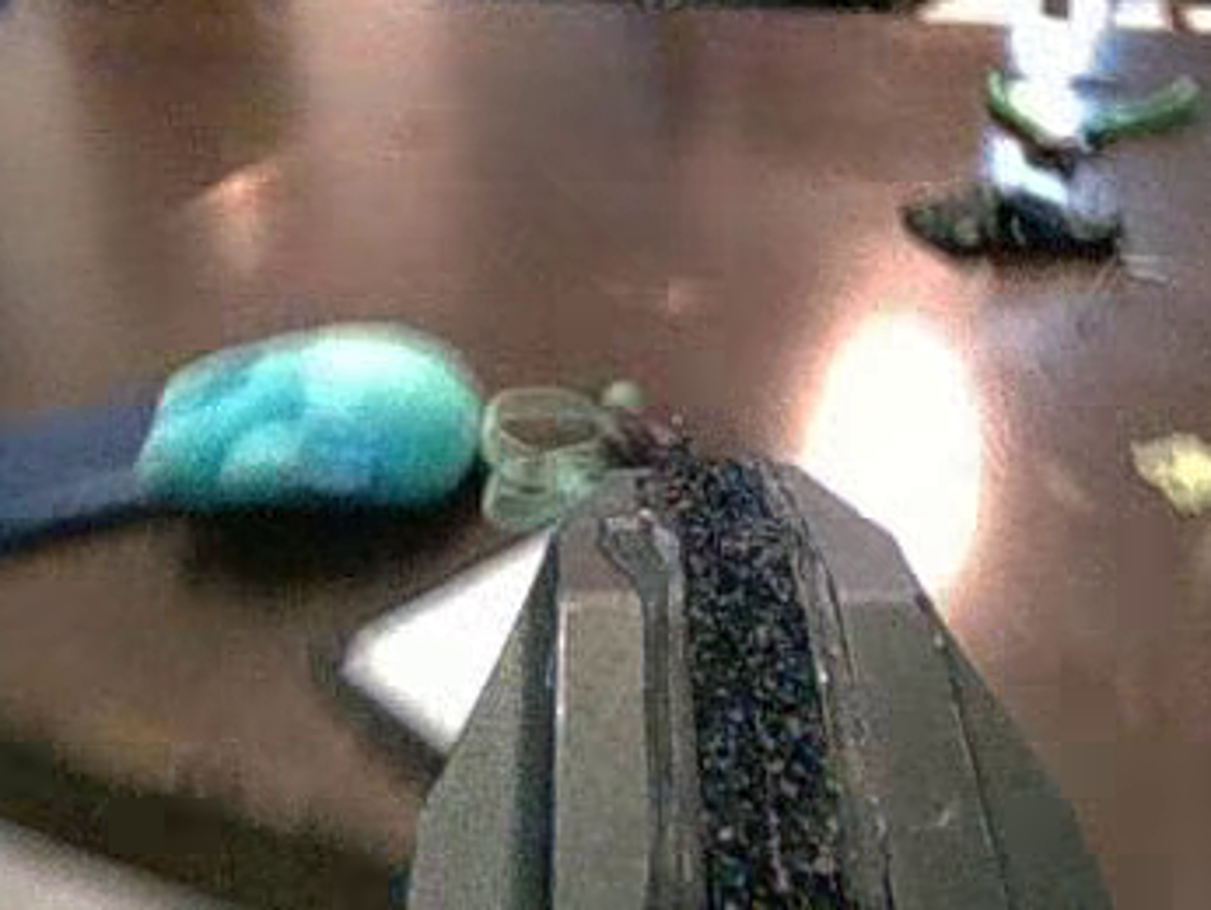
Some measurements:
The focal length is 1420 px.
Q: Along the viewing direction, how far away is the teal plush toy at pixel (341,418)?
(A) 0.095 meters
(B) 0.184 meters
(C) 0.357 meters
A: C
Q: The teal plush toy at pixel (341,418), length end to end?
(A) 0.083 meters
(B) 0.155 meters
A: A
